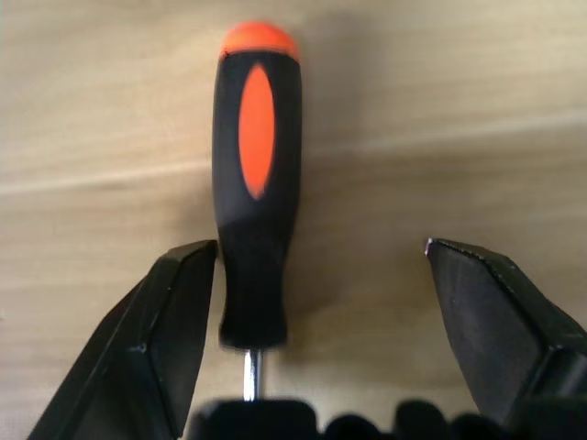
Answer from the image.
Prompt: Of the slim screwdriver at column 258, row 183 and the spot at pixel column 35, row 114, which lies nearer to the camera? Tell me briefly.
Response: Looks like the slim screwdriver at column 258, row 183.

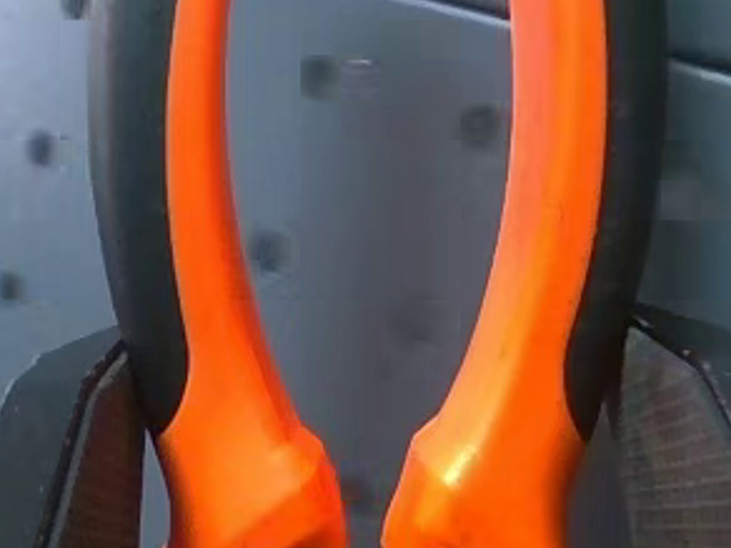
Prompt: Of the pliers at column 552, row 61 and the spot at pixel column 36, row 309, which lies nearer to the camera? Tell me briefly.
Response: Looks like the pliers at column 552, row 61.

